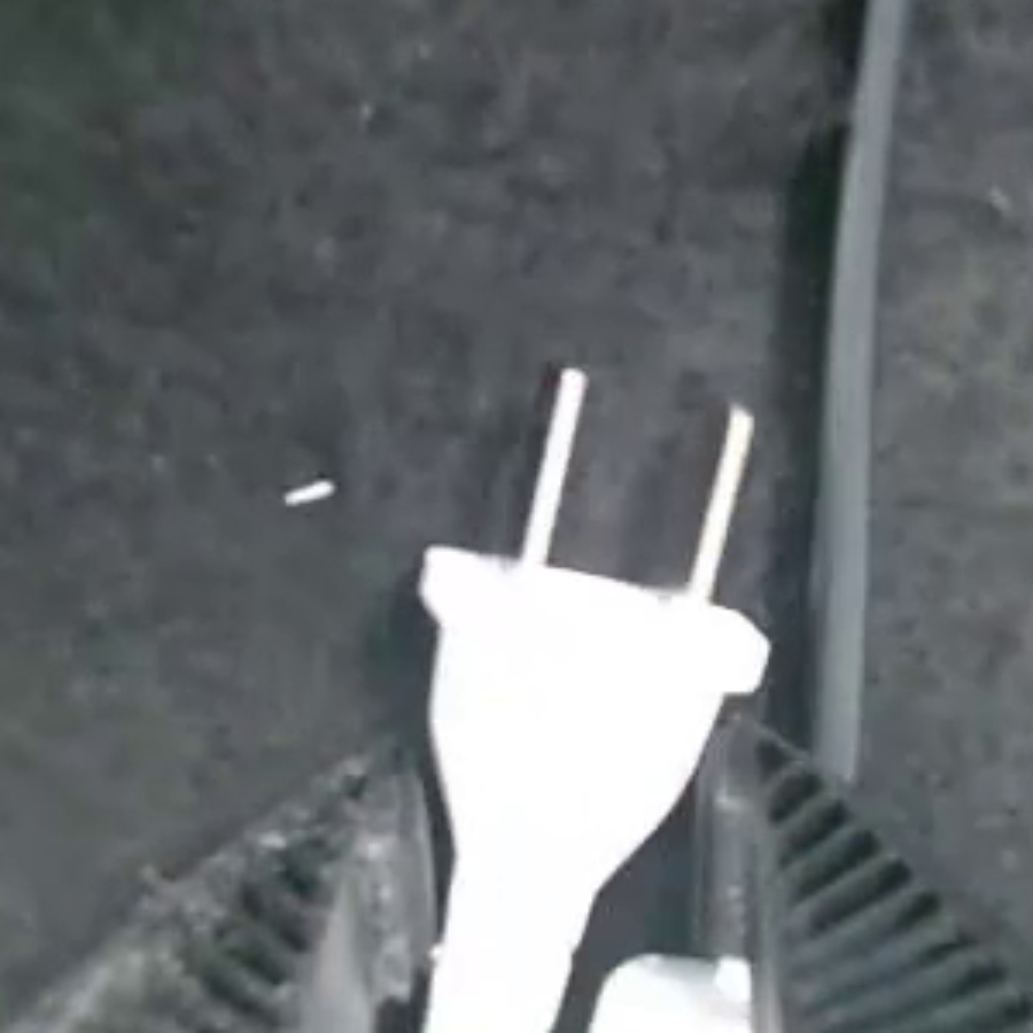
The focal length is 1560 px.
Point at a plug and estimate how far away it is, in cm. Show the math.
Pixel: (576, 693)
Edges: (432, 726), (711, 726)
Span in the image = 711 - 432 = 279 px
Real span ≈ 2.0 cm
Depth = focal length * real span / span in the image = 1560 * 2.0 / 279 = 11.2 cm
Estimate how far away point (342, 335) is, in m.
0.11
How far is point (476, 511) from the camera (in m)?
0.11
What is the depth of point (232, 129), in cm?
10.5
